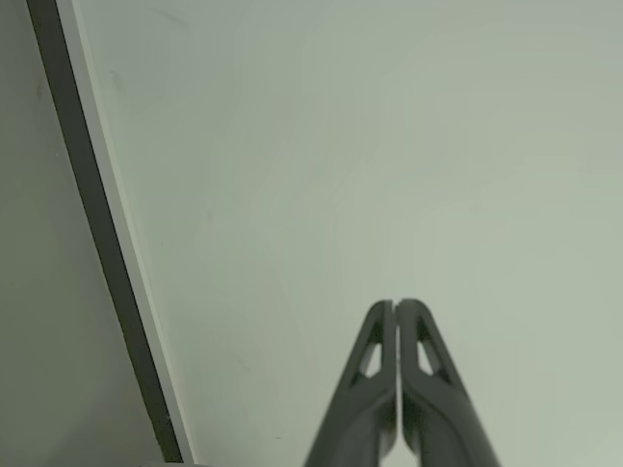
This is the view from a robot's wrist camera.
[INFO] the spot at 52,144 depth from viewpoint: 739 mm
[INFO] the spot at 52,144 / the spot at 467,280 distance: 651 mm
[INFO] line length the spot at 52,364 to the spot at 515,203: 720 mm
[INFO] depth reading for the spot at 467,280: 738 mm
[INFO] the spot at 124,84 depth (from camera): 718 mm
[INFO] lens-to-spot at 52,364 distance: 722 mm
[INFO] est. distance the spot at 329,221 to the spot at 190,254: 241 mm
[INFO] distant one of the spot at 190,254, the spot at 515,203: The spot at 190,254
